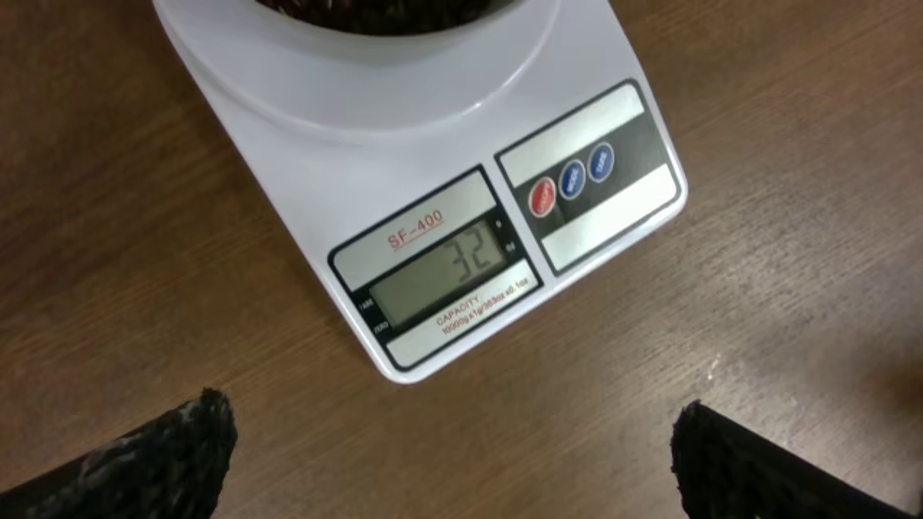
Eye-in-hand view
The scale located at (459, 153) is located 11.0 cm from the end effector's fingertips.
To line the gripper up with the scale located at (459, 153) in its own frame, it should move 0.1 cm left and 3.0 cm up.
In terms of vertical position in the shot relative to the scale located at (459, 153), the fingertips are further down.
